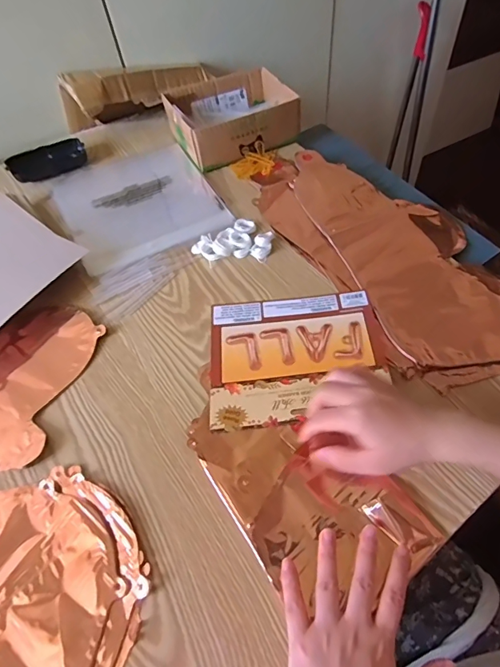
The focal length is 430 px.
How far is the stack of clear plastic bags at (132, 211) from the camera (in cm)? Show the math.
Endpoints: (69, 232), (208, 183)
Actual span ≈ 21.3 cm
Apparent span = √((208 - 69)² + (232 - 183)²) = 147 px
Depth = focal length × actual span / apparent span = 430 × 21.3 / 147 = 62.3 cm
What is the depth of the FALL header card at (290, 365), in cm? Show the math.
Endpoints: (210, 374), (387, 374)
Actual span ≈ 19.8 cm
Apparent span = 387 - 210 = 177 px
Depth = focal length × actual span / apparent span = 430 × 19.8 / 177 = 48.1 cm
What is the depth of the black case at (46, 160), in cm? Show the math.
Endpoints: (10, 173), (85, 149)
Actual span ≈ 12.0 cm
Apparent span = √((85 - 10)² + (173 - 149)²) = 79 px
Depth = focal length × actual span / apparent span = 430 × 12.0 / 79 = 65.3 cm
